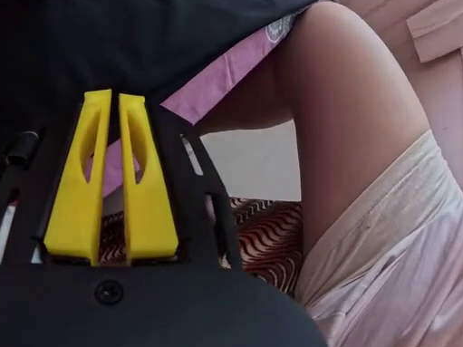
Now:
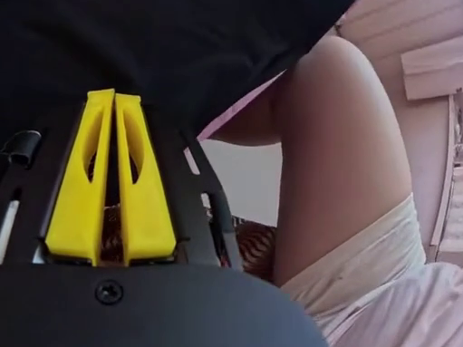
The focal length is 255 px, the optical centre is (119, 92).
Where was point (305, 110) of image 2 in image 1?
[305, 75]
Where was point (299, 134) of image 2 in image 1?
[304, 99]
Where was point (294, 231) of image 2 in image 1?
[315, 195]
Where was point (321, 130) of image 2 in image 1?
[323, 89]
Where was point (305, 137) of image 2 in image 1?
[310, 100]
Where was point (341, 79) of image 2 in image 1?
[333, 39]
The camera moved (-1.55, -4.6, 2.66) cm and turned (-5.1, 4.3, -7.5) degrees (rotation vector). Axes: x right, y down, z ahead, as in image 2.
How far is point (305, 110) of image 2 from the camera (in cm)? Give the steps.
Same point in image 1: (305, 75)
Lens distortion: too large to triangulate
Estimated depth ≈ 31.9 cm
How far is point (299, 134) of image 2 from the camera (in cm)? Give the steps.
Same point in image 1: (304, 99)
Lens distortion: too large to triangulate
Estimated depth ≈ 32.0 cm
